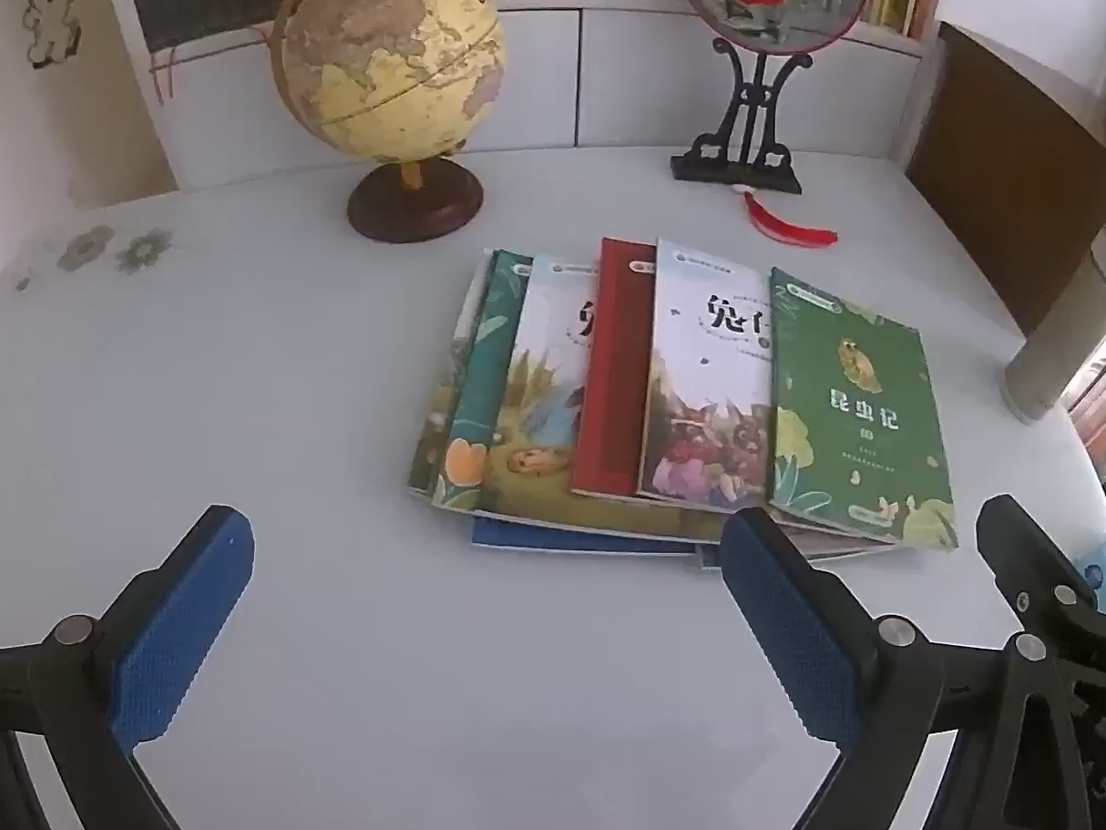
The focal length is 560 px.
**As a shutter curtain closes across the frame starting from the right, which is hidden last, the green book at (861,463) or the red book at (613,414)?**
the red book

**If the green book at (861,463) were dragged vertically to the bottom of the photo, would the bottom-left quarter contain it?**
no

